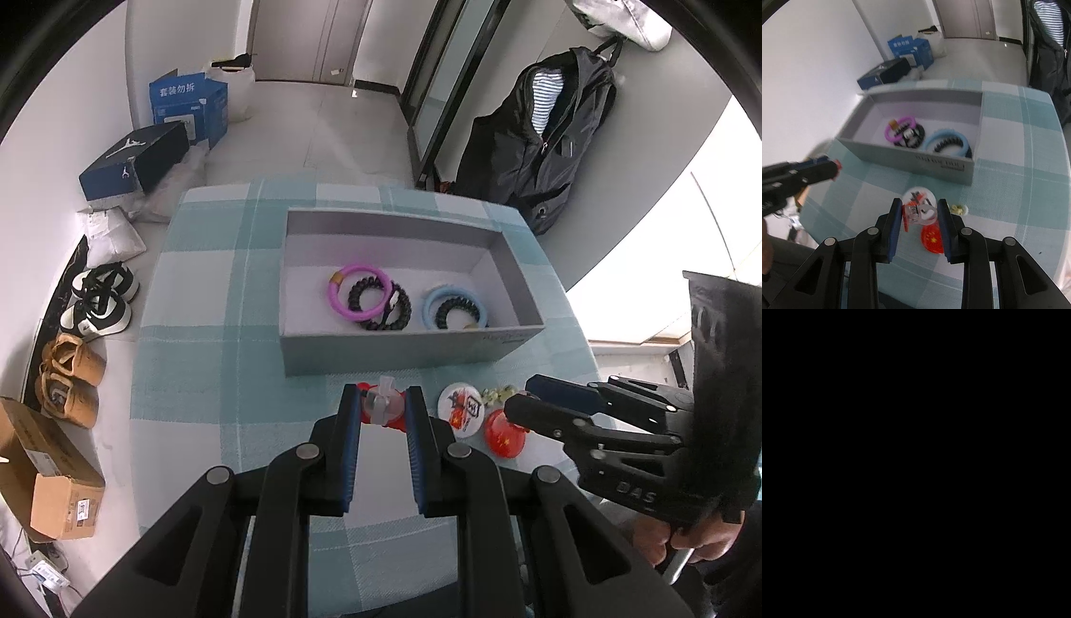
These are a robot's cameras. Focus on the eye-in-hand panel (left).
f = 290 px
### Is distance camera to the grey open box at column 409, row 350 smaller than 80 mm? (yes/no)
no

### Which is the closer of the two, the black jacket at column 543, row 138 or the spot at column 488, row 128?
black jacket at column 543, row 138

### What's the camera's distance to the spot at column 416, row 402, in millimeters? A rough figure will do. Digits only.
106

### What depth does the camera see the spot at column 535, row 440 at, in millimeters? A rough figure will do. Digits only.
213

